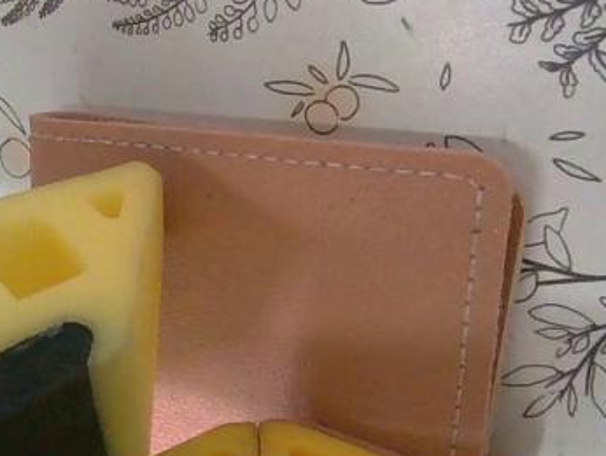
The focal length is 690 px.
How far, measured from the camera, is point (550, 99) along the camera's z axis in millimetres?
87

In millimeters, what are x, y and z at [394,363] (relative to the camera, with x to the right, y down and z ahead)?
(12, 18, 92)

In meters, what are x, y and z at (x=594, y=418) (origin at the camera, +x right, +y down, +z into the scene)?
(0.039, 0.025, 0.096)

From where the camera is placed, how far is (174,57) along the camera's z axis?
0.349 feet

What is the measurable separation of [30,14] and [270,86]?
4.8 centimetres

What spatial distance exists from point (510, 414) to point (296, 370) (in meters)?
0.031

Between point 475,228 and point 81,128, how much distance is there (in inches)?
2.32

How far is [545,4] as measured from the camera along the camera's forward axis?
84 mm

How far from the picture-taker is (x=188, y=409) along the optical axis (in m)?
0.108

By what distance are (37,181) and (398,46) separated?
59 millimetres

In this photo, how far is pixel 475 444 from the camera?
0.299 ft

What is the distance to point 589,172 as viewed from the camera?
8.7 cm

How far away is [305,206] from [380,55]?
23mm

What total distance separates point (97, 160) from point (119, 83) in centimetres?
1.8

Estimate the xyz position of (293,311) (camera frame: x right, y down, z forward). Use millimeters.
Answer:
(-1, 11, 96)

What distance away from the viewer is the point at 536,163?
8.9 cm

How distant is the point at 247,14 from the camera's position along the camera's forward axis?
99mm

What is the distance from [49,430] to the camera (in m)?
0.059
